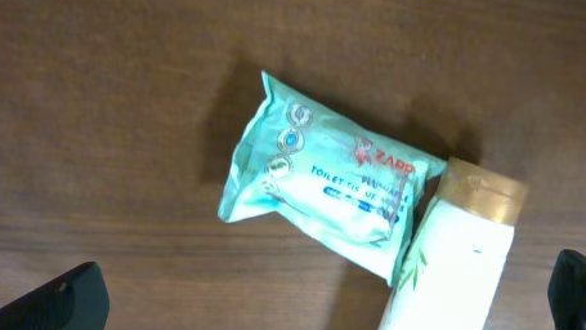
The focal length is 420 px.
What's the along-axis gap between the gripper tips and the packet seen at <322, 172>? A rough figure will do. 0.12 m
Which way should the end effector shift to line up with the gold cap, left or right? right
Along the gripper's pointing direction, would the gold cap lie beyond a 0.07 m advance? yes
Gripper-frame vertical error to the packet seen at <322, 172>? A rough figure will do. 0.04 m down
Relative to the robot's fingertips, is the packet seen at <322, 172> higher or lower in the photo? higher
